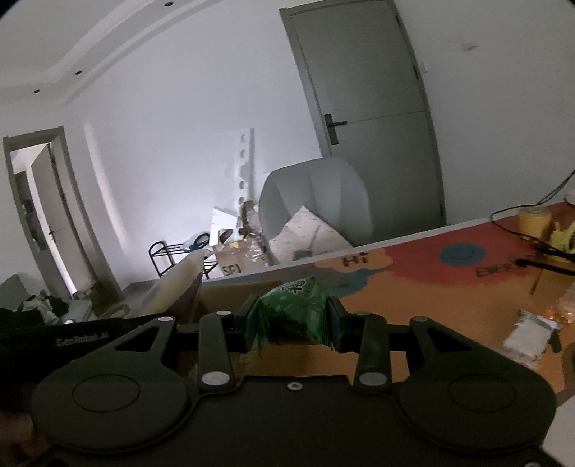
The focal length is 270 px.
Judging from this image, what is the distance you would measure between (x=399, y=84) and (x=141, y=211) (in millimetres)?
2430

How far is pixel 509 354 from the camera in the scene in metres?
0.207

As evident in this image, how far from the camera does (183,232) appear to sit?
7.328 feet

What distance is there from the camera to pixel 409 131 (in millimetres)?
1754

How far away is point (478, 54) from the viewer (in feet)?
2.604

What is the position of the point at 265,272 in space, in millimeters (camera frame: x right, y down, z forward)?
(-69, 82, 610)

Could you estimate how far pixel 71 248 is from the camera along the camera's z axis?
2210 mm

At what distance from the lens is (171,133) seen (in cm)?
193.5

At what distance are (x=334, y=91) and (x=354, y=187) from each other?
3.485ft

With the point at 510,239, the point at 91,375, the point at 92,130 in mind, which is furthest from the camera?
the point at 92,130

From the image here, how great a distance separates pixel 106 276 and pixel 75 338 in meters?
2.939

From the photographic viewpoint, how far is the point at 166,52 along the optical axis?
1682 mm

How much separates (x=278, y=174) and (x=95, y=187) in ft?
7.147

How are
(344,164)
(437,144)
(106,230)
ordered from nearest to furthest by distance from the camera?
(344,164) → (437,144) → (106,230)

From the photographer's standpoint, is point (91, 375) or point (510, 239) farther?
point (510, 239)

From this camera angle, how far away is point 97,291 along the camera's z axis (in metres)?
2.271

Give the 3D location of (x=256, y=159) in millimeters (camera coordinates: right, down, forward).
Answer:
(-296, -582, 1953)

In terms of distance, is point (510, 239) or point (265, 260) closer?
point (510, 239)

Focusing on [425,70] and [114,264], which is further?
[114,264]

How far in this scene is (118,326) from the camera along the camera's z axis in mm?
128

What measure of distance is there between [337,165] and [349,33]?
1.273 m

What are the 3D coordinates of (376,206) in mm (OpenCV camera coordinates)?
(618, -233, 1992)

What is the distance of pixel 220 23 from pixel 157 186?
1.498 metres
